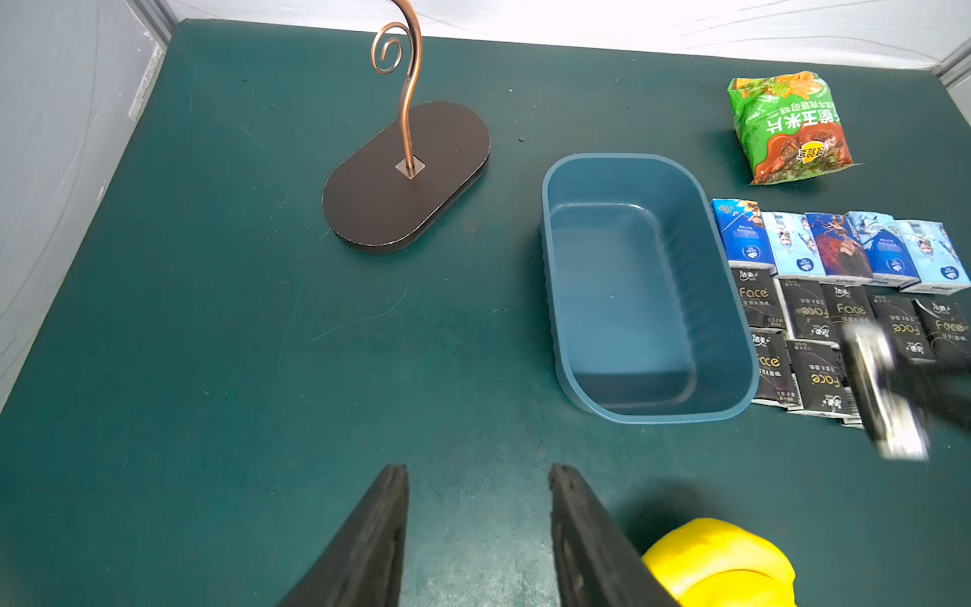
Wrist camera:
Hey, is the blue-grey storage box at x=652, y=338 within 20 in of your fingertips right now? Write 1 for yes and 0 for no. 1
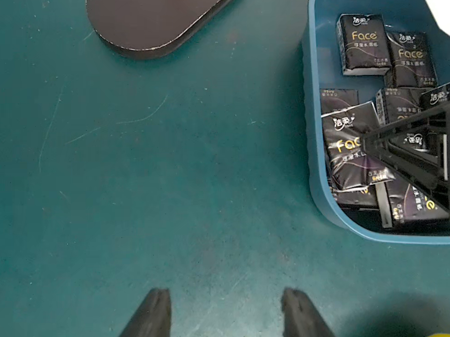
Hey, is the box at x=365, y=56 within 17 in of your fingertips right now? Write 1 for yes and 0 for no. 1
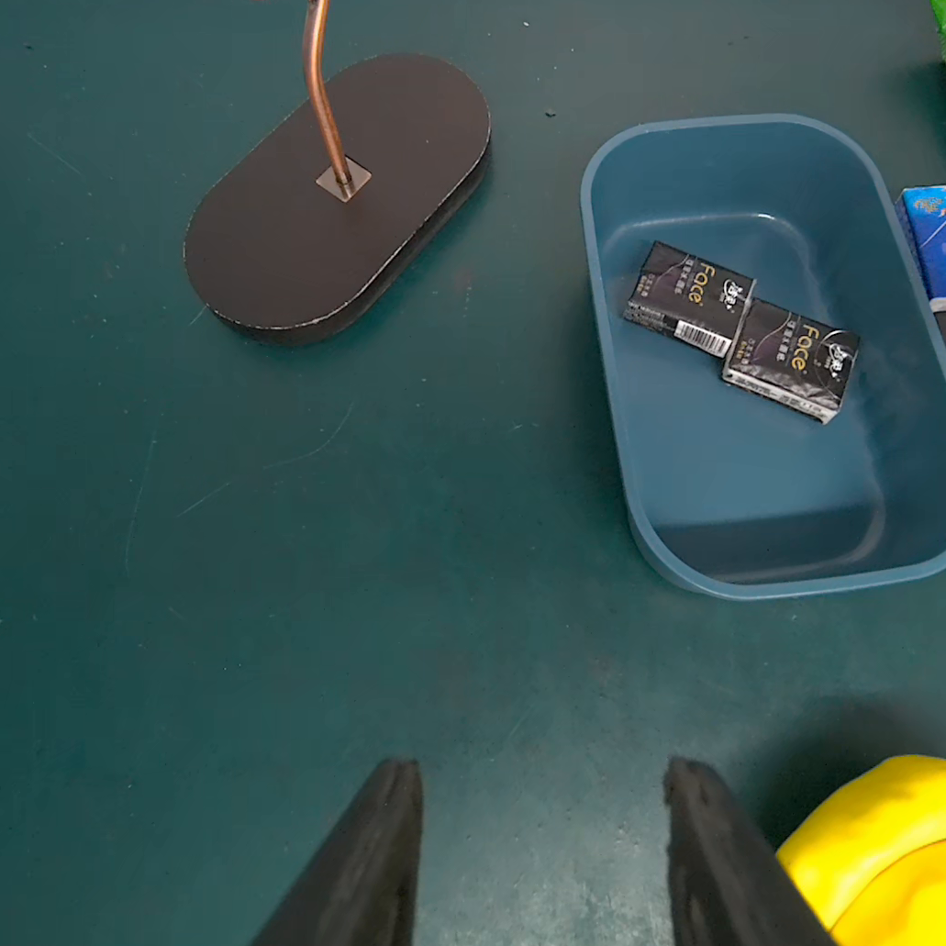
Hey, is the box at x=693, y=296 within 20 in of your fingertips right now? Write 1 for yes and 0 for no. 1
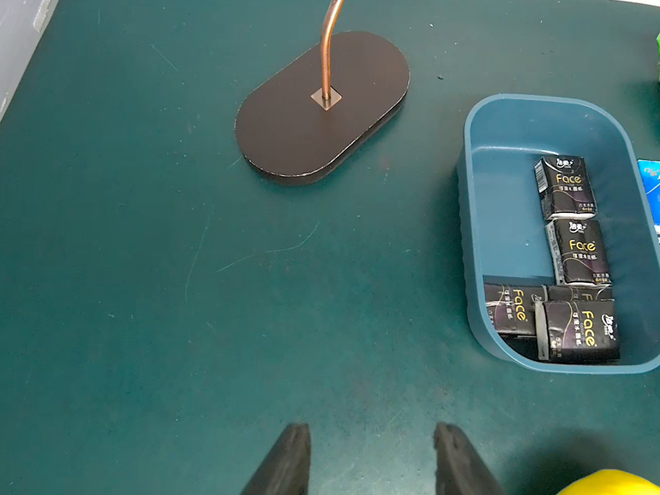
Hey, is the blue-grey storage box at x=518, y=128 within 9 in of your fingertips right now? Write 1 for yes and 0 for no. 0
